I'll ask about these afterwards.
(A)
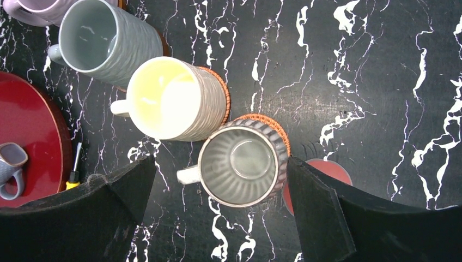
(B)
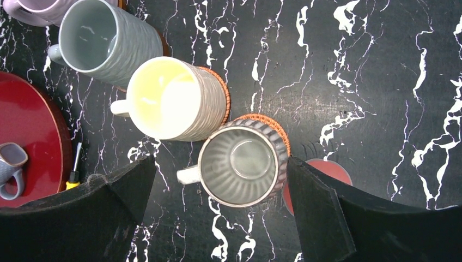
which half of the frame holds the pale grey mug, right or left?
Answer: Left
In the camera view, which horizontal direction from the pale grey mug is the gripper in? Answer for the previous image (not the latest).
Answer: Right
